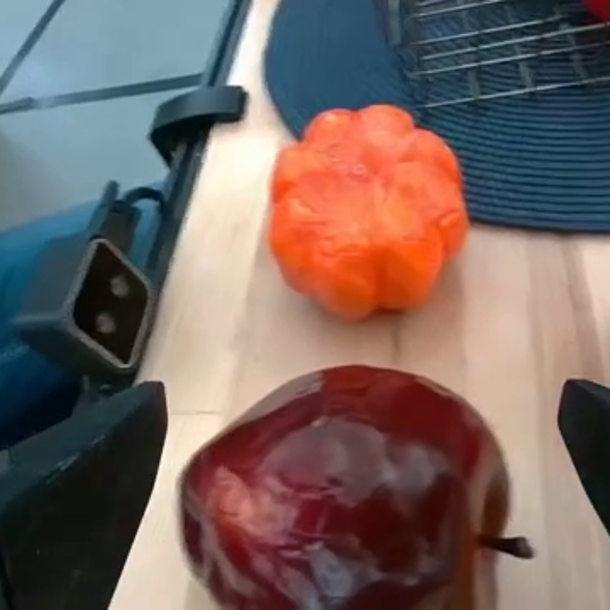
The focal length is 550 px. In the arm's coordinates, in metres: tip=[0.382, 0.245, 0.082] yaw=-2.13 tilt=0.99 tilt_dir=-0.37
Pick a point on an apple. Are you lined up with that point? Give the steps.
Apple: pixel (346, 497)
Going straight down, the gripper lands at: (378, 433)
Gap right in the picture ≈ -0.008 m
Gap up in the picture ≈ -0.013 m
Picture right, in the arm's axes = (cos(yaw), sin(yaw)) = (cos(-2.13), sin(-2.13)) = (-0.531, -0.848)
Picture up, in the arm's axes = (-sin(yaw), cos(yaw)) = (0.848, -0.531)
Move = gap right × picture right + gap up × picture up = -0.008 × (-0.531, -0.848) + (-0.013) × (0.848, -0.531) = (-0.007, 0.014) m
Goal = tip + move = (0.382, 0.245) + (-0.007, 0.014) = (0.375, 0.259) m
Distance to move = √((-0.007)² + 0.014²) = 0.016 m
Lined up (within 0.02 m)? 0.016 < 0.02, so yes
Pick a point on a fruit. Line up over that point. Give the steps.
Fruit: pixel (368, 222)
Going straight down, the gripper lands at: (378, 433)
Gap right in the picture ≈ -0.002 m
Gap up in the picture ≈ 0.082 m
Picture right, in the arm's axes = (cos(yaw), sin(yaw)) = (cos(-2.13), sin(-2.13)) = (-0.531, -0.848)
Picture up, in the arm's axes = (-sin(yaw), cos(yaw)) = (0.848, -0.531)
Move = gap right × picture right + gap up × picture up = -0.002 × (-0.531, -0.848) + 0.082 × (0.848, -0.531) = (0.071, -0.042) m
Goal = tip + move = (0.382, 0.245) + (0.071, -0.042) = (0.453, 0.203) m
Distance to move = √(0.071² + (-0.042)²) = 0.082 m
Already lined up (within 0.02 m)? 0.082 ≥ 0.02, so no
